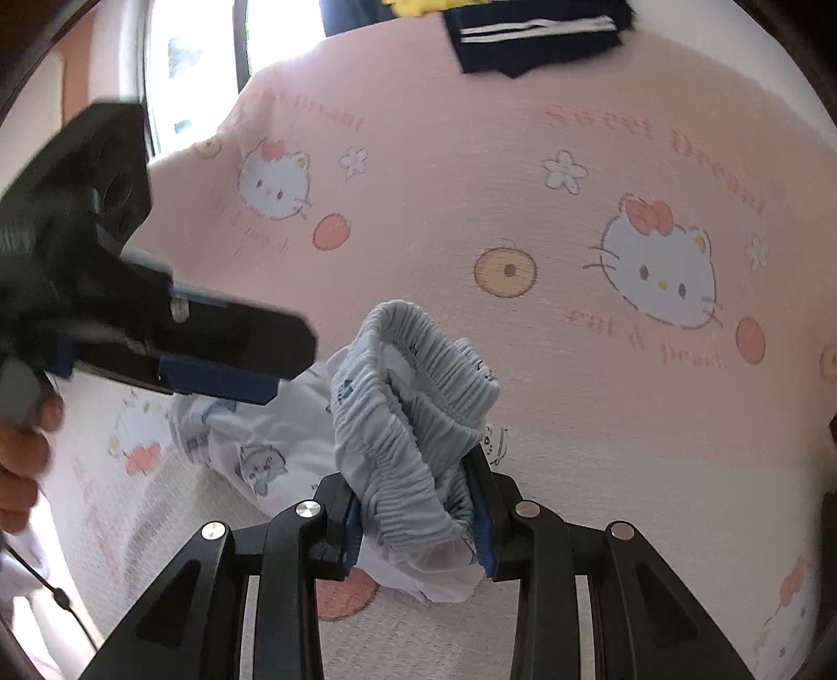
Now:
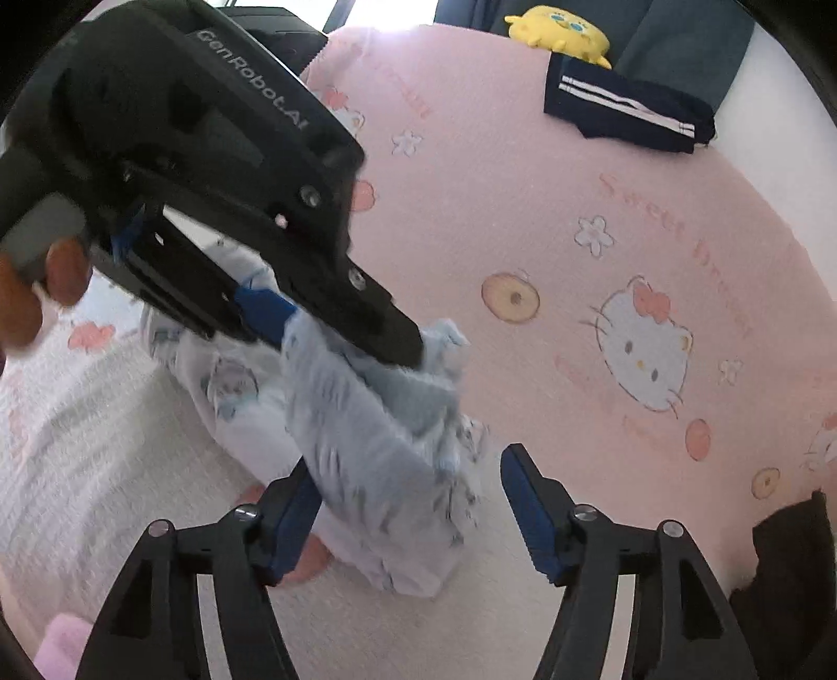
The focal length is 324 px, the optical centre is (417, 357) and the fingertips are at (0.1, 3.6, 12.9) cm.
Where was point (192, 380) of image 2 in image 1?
[228, 470]
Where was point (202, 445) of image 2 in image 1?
[253, 519]
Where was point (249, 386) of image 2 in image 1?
[276, 460]
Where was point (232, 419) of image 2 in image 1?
[266, 493]
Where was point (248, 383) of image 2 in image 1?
[274, 457]
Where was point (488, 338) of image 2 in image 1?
[494, 321]
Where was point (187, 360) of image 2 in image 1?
[218, 457]
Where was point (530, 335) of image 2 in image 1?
[536, 300]
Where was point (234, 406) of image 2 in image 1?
[265, 482]
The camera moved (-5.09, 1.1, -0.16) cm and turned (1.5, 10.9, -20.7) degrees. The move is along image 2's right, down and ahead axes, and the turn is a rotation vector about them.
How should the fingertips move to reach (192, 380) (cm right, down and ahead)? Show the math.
In image 1: (228, 470)
Lens distortion: too large to triangulate
Estimated depth: about 14.2 cm
Right of the camera: about -12.0 cm
Down from the camera: about 1.2 cm
Offset = (right, down, depth) - fingertips = (-12.0, 1.2, 14.2) - (0.1, 3.6, 12.9) = (-12.1, -2.4, 1.3) cm
Would the fingertips close on that exact spot? no
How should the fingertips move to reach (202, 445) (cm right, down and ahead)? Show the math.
In image 1: (253, 519)
Lens distortion: too large to triangulate
Estimated depth: about 15.2 cm
Right of the camera: about -12.4 cm
Down from the camera: about 5.1 cm
Offset = (right, down, depth) - fingertips = (-12.4, 5.1, 15.2) - (0.1, 3.6, 12.9) = (-12.5, 1.5, 2.3) cm
Would the fingertips close on that exact spot? no
